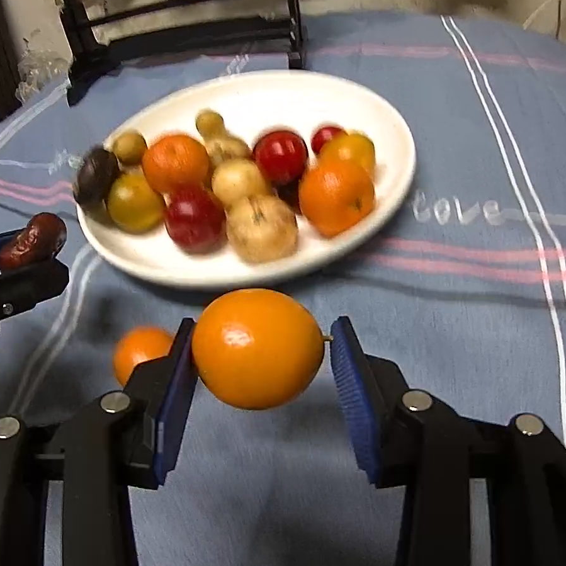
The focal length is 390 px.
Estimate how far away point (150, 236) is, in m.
0.266
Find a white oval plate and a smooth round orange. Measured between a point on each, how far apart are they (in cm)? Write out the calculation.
White oval plate: pixel (254, 102), depth ≈ 36.8 cm
Smooth round orange: pixel (257, 343), depth ≈ 9.6 cm
Offset in the image plane ≈ 15.6 cm
Depth offset = 36.8 − 9.6 = 27.2 cm
Total distance = √(offset in the image plane² + depth offset²) = √(15.6² + 27.2²) = 31.4 cm
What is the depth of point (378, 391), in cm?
7.9
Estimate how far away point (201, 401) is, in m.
0.182
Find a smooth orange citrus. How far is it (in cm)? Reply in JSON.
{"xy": [145, 343], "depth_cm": 17.5}
